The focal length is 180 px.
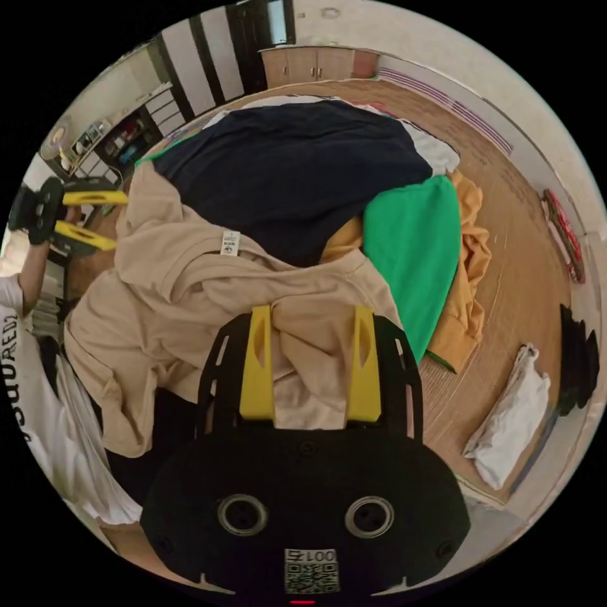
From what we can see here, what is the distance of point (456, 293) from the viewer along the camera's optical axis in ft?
0.621

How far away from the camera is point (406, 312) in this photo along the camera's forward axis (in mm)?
185

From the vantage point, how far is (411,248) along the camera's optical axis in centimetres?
19.0

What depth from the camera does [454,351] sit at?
0.635ft

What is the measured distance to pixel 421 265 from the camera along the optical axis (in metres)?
0.185

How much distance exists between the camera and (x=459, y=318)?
0.189 meters

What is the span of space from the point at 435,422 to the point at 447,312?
177 mm

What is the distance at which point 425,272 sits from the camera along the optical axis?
184 millimetres

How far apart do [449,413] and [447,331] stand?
0.150m

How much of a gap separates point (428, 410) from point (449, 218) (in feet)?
0.924

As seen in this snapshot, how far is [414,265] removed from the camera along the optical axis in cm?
18.7

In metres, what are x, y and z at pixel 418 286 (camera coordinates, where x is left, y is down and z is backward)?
(-0.134, -0.028, -0.185)

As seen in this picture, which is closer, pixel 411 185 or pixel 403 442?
pixel 403 442

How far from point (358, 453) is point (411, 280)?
0.649 feet

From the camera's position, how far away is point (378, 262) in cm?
18.0

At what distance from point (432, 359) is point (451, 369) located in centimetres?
4.5

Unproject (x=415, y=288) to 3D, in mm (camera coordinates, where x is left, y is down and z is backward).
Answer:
(-130, -26, -185)

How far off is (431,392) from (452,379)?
4.7 centimetres

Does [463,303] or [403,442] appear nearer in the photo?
[403,442]

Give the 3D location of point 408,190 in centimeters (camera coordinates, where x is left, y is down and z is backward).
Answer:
(-14.5, -16.9, -19.2)
